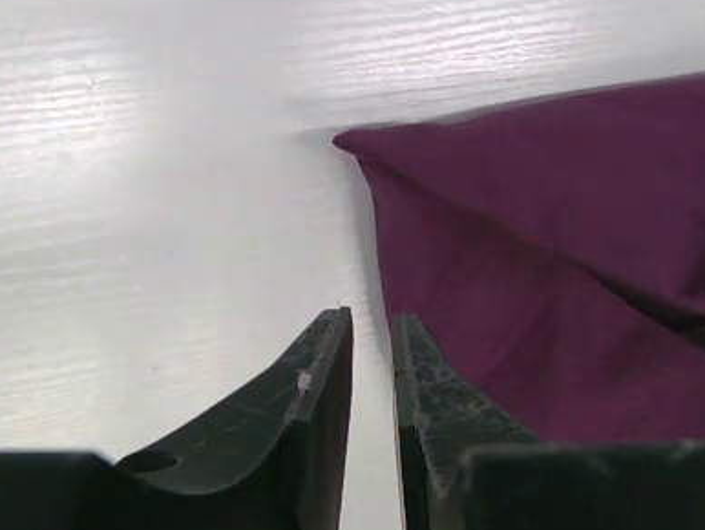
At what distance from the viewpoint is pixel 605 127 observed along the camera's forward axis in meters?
0.290

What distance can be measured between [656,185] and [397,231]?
11.5 cm

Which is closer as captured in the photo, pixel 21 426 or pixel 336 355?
pixel 336 355

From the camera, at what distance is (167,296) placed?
28.0cm

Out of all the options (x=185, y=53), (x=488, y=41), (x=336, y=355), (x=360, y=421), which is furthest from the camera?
(x=360, y=421)

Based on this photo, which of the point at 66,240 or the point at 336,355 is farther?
the point at 66,240

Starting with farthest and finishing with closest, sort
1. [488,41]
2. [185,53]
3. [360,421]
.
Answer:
[360,421]
[488,41]
[185,53]

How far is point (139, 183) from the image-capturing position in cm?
26.7

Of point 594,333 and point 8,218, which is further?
point 594,333

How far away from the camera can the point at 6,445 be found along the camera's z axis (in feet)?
0.919

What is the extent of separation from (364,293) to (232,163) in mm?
75

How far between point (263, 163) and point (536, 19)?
125 millimetres

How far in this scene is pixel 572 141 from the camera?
0.286m

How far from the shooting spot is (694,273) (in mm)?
306

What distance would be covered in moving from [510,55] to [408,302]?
10.9 centimetres

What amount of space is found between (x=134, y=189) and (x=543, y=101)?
0.550 feet

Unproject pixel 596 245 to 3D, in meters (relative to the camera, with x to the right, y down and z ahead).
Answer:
(0.103, -0.008, 0.294)

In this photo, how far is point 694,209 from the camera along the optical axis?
0.995ft

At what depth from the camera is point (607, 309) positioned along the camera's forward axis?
30.2 cm

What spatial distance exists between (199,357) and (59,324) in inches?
2.10

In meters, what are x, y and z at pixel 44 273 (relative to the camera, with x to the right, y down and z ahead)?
(-0.112, 0.003, 0.268)

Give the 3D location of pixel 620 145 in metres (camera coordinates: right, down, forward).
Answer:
(0.112, -0.050, 0.291)

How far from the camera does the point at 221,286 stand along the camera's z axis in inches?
11.18
